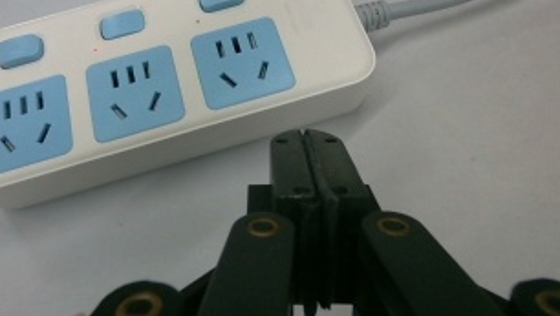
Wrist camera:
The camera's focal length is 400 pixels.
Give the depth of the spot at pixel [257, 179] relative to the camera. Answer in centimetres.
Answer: Approximately 16.9 cm
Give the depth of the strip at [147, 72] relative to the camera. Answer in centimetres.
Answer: Approximately 15.2 cm
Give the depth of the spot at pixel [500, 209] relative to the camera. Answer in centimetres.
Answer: Approximately 16.5 cm
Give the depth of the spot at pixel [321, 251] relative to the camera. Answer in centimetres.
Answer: Approximately 8.0 cm
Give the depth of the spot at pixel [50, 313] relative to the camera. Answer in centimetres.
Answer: Approximately 15.4 cm
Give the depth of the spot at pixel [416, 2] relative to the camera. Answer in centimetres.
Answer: Approximately 17.7 cm
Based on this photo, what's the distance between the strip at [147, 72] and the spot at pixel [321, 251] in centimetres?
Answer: Approximately 10.7 cm
